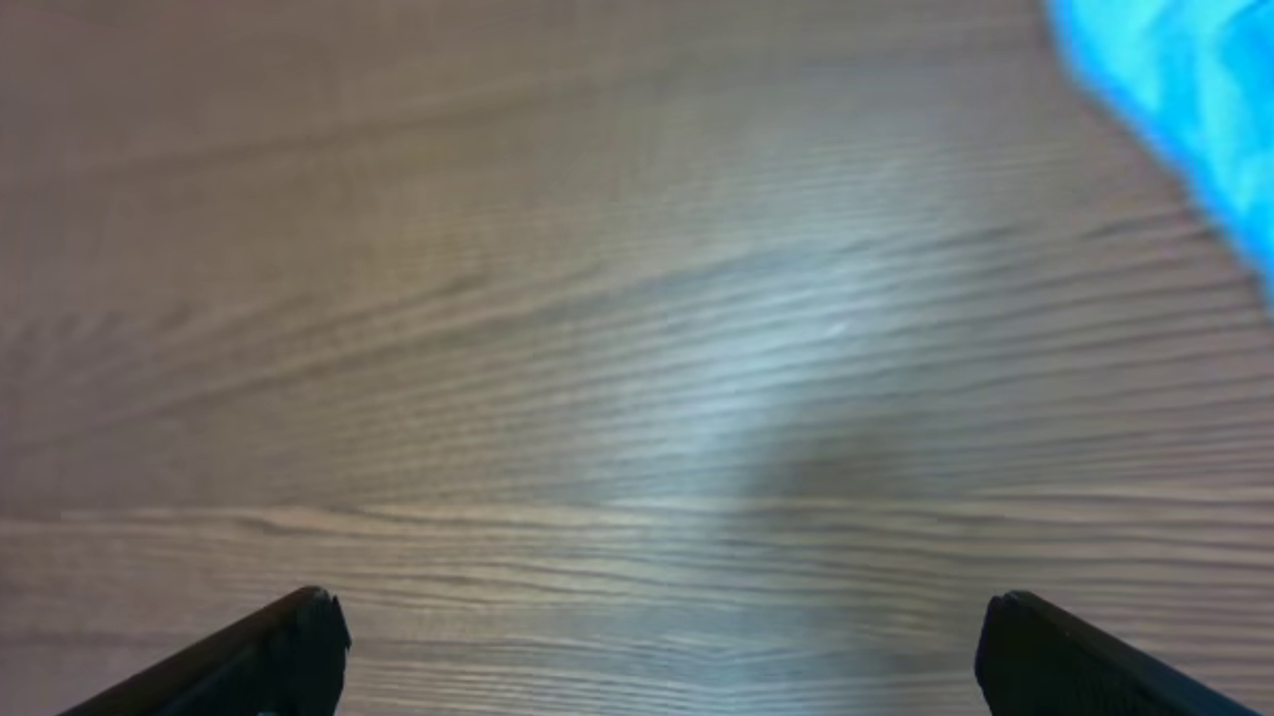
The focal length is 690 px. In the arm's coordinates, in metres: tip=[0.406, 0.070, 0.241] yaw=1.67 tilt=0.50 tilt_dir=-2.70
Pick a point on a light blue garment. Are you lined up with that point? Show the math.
Light blue garment: at (1218, 70)
Spot straight below the gripper: (752, 466)
Offset right in the picture ≈ 0.196 m
Offset up in the picture ≈ 0.170 m
Picture right, in the arm's axes = (cos(yaw), sin(yaw)) = (cos(1.67), sin(1.67)) = (-0.099, 0.995)
Picture up, in the arm's axes = (-sin(yaw), cos(yaw)) = (-0.995, -0.099)
Move = offset right × picture right + offset up × picture up = 0.196 × (-0.099, 0.995) + 0.170 × (-0.995, -0.099) = (-0.189, 0.178) m
Target = tip + move = (0.406, 0.070) + (-0.189, 0.178) = (0.217, 0.248) m
Distance to move = √((-0.189)² + 0.178²) = 0.260 m
Lined up (within 0.02 m)? 0.260 ≥ 0.02, so no
